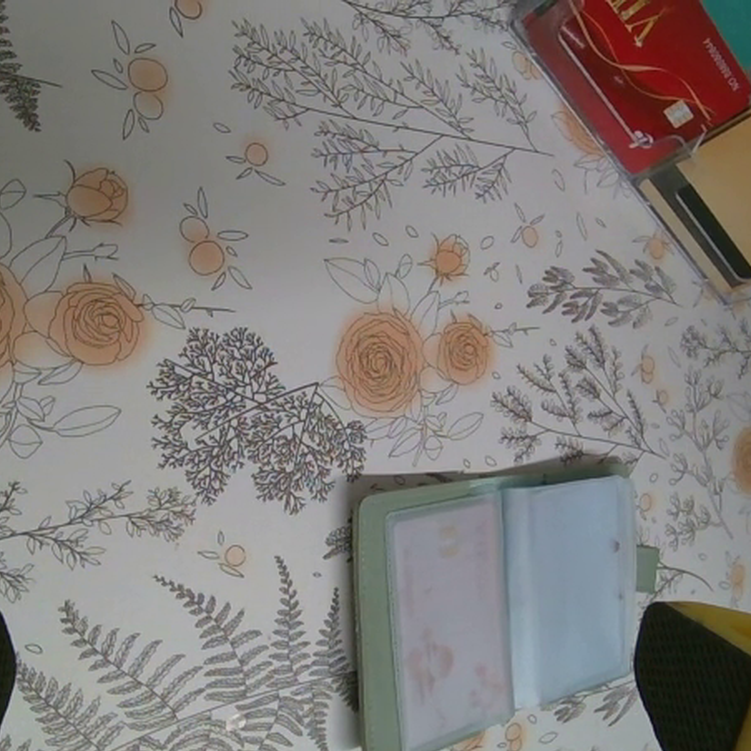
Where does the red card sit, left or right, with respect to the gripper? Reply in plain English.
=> Should be right.
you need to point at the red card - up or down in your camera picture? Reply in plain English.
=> Head up to aim at the red card.
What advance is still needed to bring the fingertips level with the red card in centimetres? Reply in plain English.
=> 24.6 cm ahead.
